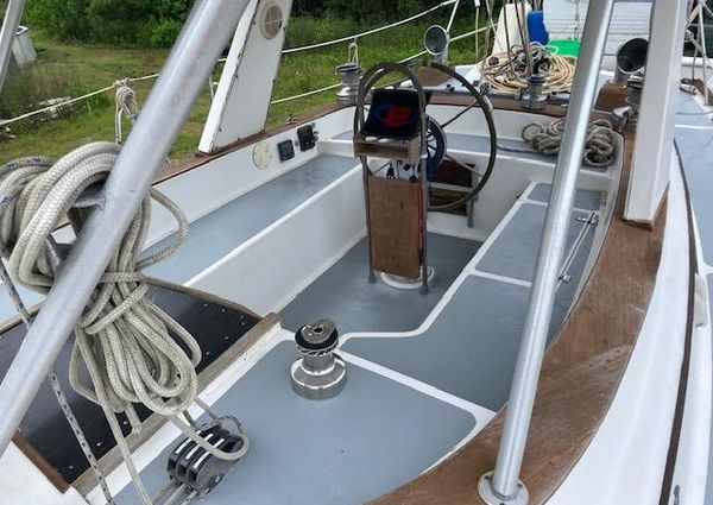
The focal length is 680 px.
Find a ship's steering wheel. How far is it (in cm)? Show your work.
Position in the image: (433, 125)
Opposite edges: (377, 64), (490, 177)
Apparent size = sqrt((490 - 377)**2 + (177 - 64)**2) = 160 px
True size ~ 69.9 cm
Depth = focal length * true size / apparent size = 680 * 69.9 / 160 = 297.1 cm
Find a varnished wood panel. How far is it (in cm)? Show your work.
Position in the image: (395, 226)
Opposite edges: (390, 180), (399, 275)
Apparent size = sqrt((399 - 390)**2 + (275 - 180)**2) = 95 px
True size ~ 41.6 cm
Depth = focal length * true size / apparent size = 680 * 41.6 / 95 = 297.8 cm
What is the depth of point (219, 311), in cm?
222.5
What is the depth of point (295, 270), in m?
3.14
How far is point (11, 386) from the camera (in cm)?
124.5
